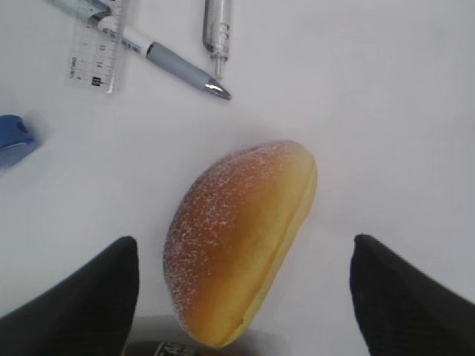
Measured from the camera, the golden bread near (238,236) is 168 mm away.
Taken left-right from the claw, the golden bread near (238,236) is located 2 mm to the left.
